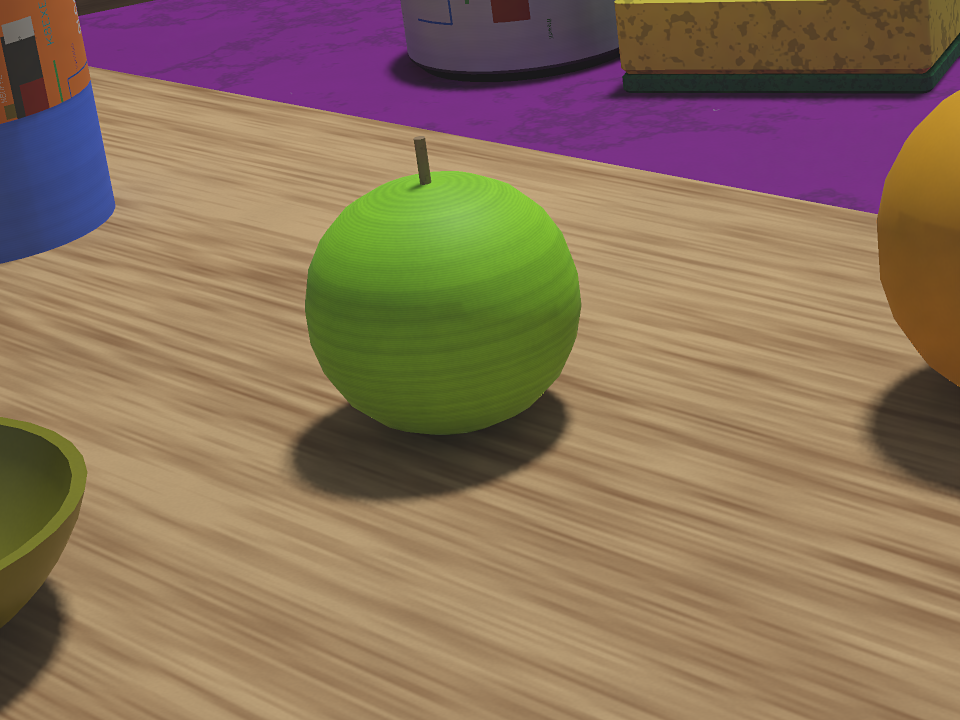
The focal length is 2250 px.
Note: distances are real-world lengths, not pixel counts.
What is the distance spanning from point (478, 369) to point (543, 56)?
0.298 meters

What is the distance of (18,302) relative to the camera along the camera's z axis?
0.614m

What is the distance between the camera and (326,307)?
0.477 metres

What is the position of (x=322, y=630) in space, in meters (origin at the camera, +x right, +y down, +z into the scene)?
(-0.030, 0.051, 0.423)

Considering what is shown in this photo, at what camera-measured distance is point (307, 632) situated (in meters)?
0.423

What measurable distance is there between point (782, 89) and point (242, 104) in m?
0.188

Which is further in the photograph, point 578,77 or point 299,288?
point 578,77

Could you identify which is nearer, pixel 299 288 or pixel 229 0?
pixel 299 288

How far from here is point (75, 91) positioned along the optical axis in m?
0.652

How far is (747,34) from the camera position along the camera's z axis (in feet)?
2.296

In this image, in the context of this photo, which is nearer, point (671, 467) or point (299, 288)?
point (671, 467)

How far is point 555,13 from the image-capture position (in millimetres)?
743

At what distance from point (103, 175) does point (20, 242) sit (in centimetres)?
3.8

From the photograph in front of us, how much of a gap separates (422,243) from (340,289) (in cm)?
2.1

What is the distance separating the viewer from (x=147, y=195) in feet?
2.260

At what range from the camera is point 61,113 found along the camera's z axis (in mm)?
647

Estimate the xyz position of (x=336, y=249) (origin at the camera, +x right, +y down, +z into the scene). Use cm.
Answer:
(-3.0, -2.3, 47.8)

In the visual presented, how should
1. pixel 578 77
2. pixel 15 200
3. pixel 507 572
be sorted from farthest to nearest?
pixel 578 77, pixel 15 200, pixel 507 572

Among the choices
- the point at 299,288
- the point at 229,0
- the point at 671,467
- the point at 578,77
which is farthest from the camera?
the point at 229,0

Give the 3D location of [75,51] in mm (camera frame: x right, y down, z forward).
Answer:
(-117, -89, 653)

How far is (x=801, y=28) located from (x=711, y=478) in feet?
0.878

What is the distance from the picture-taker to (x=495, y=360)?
470mm

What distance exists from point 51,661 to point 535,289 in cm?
12.6
